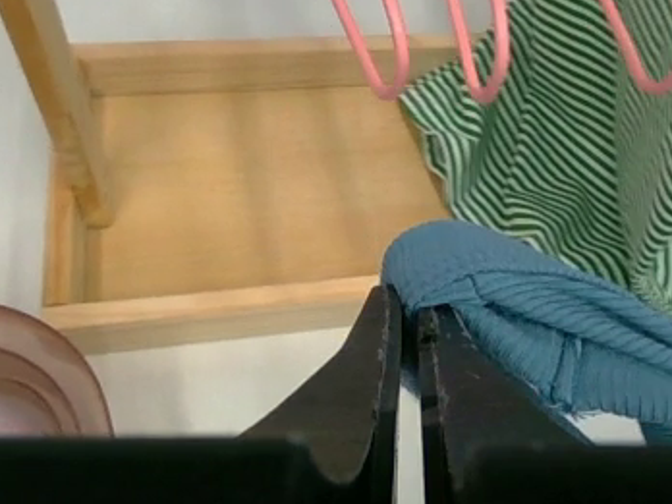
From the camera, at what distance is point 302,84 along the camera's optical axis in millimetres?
649

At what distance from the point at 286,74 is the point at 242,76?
3.7 cm

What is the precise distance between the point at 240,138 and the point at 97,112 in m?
0.115

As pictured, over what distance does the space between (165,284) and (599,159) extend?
0.326 metres

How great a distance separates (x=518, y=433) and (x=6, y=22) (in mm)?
390

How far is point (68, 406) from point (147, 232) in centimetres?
17.8

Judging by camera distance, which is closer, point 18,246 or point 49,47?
point 49,47

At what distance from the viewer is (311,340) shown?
21.78 inches

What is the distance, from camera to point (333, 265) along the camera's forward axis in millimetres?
577

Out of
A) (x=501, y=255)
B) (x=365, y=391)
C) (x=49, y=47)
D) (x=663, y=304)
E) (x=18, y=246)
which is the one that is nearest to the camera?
(x=365, y=391)

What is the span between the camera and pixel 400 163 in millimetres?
627

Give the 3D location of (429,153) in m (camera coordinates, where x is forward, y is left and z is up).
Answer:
(0.618, -0.078, 0.082)

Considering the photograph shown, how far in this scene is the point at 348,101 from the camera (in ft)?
2.141

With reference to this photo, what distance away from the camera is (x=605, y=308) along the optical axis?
163 mm

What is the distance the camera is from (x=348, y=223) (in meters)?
0.596

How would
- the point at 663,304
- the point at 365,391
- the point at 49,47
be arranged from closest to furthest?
the point at 365,391
the point at 49,47
the point at 663,304

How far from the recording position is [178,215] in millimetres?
589

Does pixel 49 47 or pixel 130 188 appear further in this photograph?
pixel 130 188

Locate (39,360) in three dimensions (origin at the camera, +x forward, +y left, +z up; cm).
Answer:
(44.0, 16.2, -5.9)

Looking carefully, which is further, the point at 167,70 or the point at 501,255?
the point at 167,70

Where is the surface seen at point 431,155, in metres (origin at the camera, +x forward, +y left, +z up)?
(0.618, -0.080, 0.080)

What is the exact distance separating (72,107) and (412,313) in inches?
15.10

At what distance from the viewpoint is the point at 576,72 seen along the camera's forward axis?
1.708 feet
